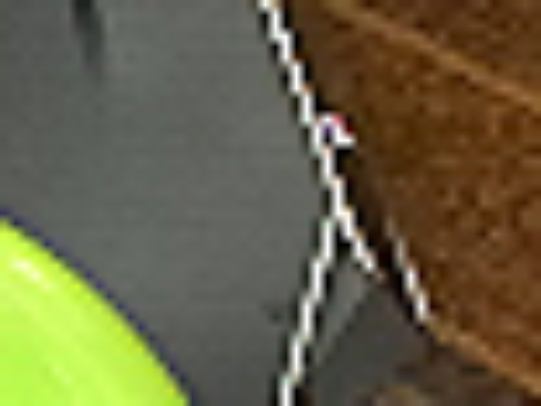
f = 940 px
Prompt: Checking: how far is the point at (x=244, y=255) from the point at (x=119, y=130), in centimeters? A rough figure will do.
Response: 10 cm

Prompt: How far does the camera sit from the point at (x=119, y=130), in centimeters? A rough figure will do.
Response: 49 cm

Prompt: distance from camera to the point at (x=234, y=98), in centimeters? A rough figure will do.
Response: 48 cm

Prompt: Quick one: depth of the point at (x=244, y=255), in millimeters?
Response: 462 mm

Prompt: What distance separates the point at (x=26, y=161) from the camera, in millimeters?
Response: 500 mm

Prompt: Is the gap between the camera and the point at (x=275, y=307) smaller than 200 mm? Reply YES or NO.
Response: NO

